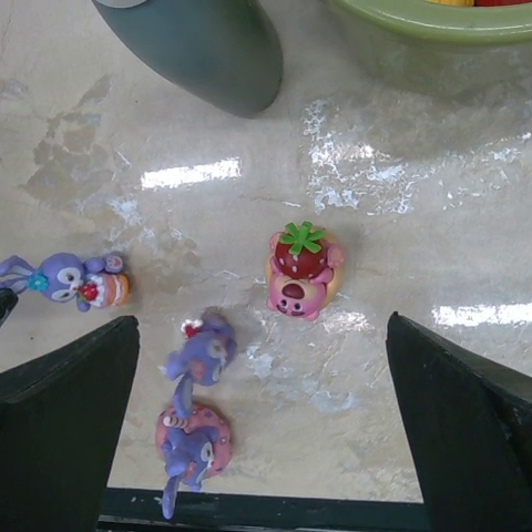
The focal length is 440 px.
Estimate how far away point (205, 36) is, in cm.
18.8
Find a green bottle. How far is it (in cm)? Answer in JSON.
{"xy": [215, 47], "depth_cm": 19.8}
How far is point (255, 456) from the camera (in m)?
0.345
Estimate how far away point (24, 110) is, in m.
0.346
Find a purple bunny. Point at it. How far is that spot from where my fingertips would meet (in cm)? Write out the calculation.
Where the fingertips would meet: at (260, 325), depth ≈ 14.9 cm
Purple bunny: at (60, 277), depth ≈ 30.0 cm
Forward = object depth - fingertip depth = 30.0 - 14.9 = 15.1 cm
Right of the fingertips ≈ -14.0 cm
Down from the fingertips ≈ -1.4 cm
Distance = √(forward² + right² + down²) = √(15.1² + (-14.0)² + (-1.4)²) = 20.6 cm
